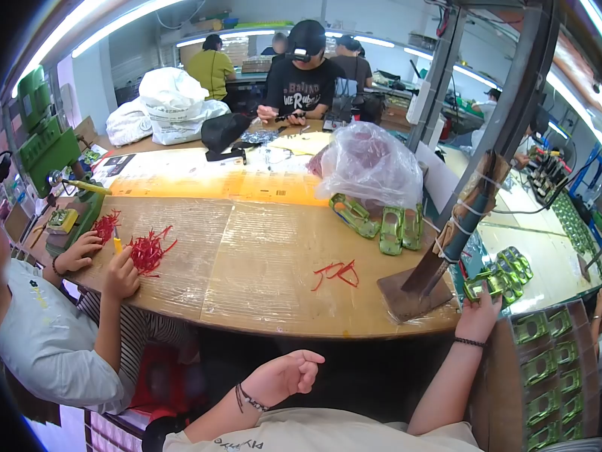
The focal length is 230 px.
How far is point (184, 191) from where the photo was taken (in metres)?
0.602

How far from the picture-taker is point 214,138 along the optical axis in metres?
0.713

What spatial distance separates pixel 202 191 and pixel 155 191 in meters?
0.175

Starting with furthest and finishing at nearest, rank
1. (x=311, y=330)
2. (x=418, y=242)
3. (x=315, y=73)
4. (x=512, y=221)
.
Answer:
(x=315, y=73) → (x=512, y=221) → (x=418, y=242) → (x=311, y=330)

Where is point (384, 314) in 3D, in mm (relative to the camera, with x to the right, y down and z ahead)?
(151, 164, 384)

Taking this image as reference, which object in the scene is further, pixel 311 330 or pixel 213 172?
pixel 213 172

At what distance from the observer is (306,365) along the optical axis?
33.5 cm

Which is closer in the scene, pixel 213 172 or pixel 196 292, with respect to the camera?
pixel 196 292

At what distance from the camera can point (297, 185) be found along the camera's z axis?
629 millimetres

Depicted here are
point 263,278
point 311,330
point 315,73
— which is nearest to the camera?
point 311,330

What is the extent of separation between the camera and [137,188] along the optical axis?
2.018ft

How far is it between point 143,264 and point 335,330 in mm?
439

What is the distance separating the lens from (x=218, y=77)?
167.7cm

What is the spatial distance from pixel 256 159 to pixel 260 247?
1.142ft

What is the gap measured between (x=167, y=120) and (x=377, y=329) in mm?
909

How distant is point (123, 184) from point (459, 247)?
94.7cm

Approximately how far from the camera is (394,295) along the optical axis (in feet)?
1.341

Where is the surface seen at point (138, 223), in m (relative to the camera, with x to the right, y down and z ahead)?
(-0.444, -0.010, 0.516)

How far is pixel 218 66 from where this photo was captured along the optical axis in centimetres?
160.1

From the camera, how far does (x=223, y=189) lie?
0.610 metres

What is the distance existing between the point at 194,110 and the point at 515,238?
1.225 metres

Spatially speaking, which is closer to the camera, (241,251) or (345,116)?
(241,251)

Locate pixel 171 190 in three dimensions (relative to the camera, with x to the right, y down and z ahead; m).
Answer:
(-0.389, -0.107, 0.607)
